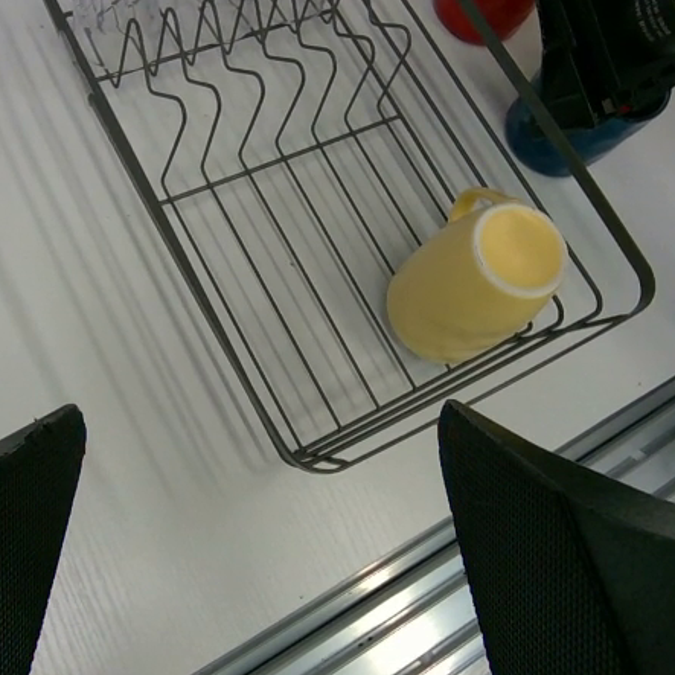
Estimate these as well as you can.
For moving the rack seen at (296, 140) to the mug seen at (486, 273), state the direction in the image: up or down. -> down
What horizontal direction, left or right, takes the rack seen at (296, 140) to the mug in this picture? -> right
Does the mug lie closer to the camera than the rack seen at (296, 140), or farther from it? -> closer
